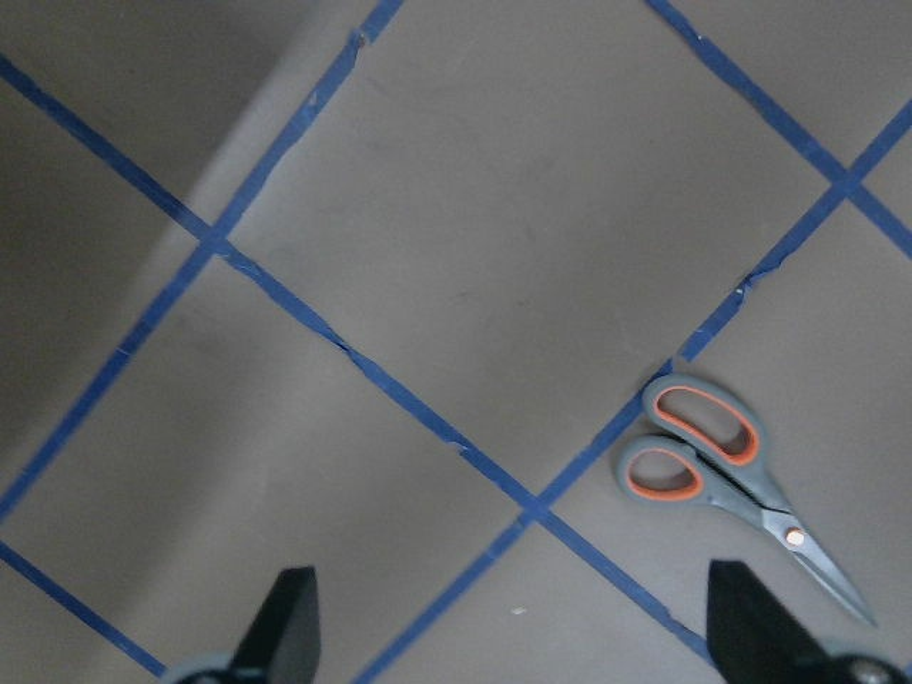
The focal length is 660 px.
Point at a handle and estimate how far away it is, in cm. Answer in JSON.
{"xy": [743, 455], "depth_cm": 36.7}
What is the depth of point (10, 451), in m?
0.391
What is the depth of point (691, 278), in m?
0.354
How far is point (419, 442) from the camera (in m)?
0.378
